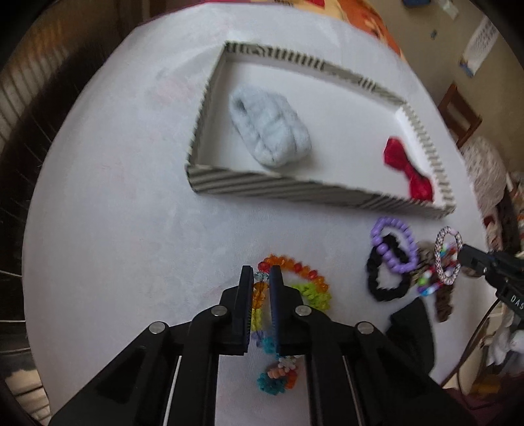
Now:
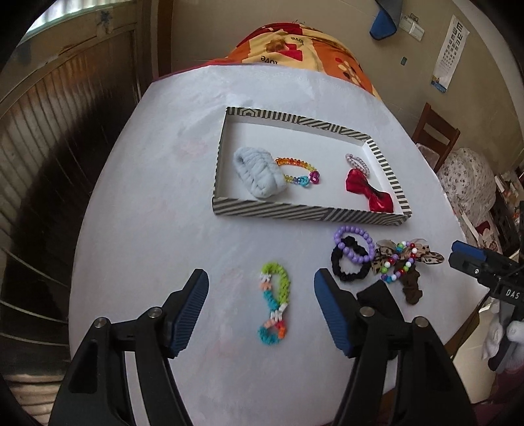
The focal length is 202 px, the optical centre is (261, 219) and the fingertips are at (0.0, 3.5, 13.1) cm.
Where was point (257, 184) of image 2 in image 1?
[265, 145]
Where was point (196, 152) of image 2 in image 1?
[176, 97]
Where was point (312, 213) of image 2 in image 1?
[347, 196]
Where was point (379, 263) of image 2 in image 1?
[419, 272]
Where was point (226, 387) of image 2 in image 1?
out of view
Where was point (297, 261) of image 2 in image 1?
[322, 271]
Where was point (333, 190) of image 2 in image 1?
[367, 164]
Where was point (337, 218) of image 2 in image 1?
[378, 206]
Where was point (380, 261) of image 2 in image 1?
[419, 270]
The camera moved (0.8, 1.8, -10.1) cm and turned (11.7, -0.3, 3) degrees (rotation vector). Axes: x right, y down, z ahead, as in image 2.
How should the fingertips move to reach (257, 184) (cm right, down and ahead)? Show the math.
Match in image 1: (265, 145)
Lens distortion: small
Corrected for the turn = (265, 145) rotated by (-11.7, 0.3, -3) degrees = (263, 189)
Parallax in x = 263 - 257 = 6 px, too small to triangulate
Estimated depth ≈ 26.4 cm
Right of the camera = (x - centre x) · depth / focal length = (257 - 261) · 26.4 / 202 = -0.5 cm
Down from the camera = (y - centre y) · depth / focal length = (184 - 219) · 26.4 / 202 = -4.6 cm
Offset = (right, down, depth) - fingertips = (-0.5, -4.6, 26.4) - (0.0, 3.5, 13.1) = (-0.5, -8.1, 13.3) cm
Is that point where the fingertips would close? no
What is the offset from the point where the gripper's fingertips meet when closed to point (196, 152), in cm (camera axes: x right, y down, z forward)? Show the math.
Match in image 1: (176, 97)
Lens distortion: too large to triangulate
Estimated depth ≈ 30.9 cm
Right of the camera ≈ -10.9 cm
Down from the camera ≈ -11.2 cm
Offset = (right, down, depth) - fingertips = (-10.9, -11.2, 30.9) - (0.0, 3.5, 13.1) = (-10.9, -14.7, 17.8) cm
Is that point where the fingertips would close? no
